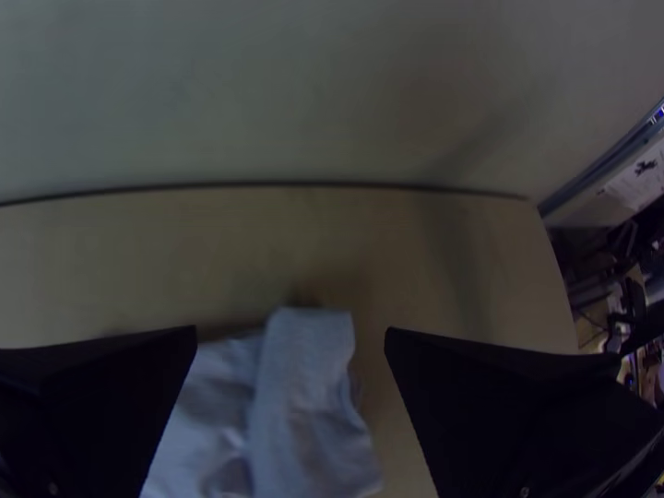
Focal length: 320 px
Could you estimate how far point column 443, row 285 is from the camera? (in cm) ~46.0 cm
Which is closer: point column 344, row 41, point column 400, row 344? point column 400, row 344
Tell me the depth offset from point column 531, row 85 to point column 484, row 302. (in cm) ~15.1 cm
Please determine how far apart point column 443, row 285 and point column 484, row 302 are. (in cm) ~9.7 cm
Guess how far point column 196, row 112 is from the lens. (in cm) ~28.8 cm
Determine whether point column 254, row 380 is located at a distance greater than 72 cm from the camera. nope
